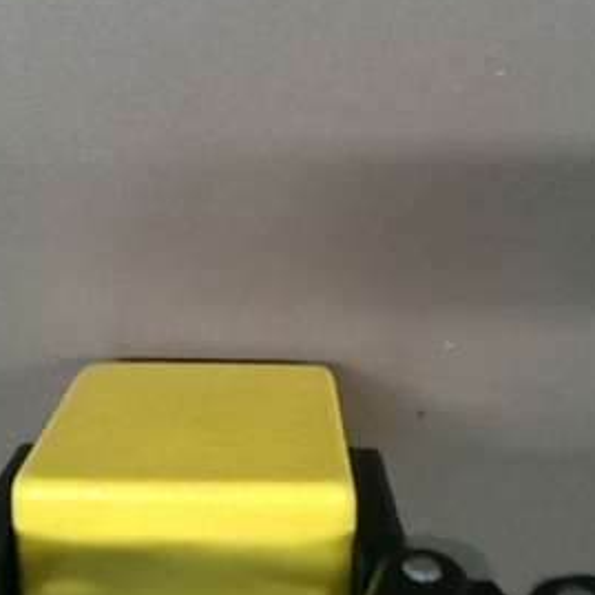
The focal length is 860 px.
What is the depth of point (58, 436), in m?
0.140
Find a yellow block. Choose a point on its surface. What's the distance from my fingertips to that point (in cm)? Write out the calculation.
Where the fingertips would meet: at (203, 496), depth: about 16.4 cm
Yellow block: at (189, 512), depth: about 12.6 cm
Ahead = object depth - fingertip depth = 12.6 - 16.4 = -3.8 cm
Right of the fingertips: about 0.0 cm
Down from the fingertips: about -1.2 cm
Distance = sqrt(ahead^2 + right^2 + down^2) = sqrt((-3.8)^2 + 0.0^2 + (-1.2)^2) = 4.0 cm
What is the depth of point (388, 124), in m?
0.160
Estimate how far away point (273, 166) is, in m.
0.164
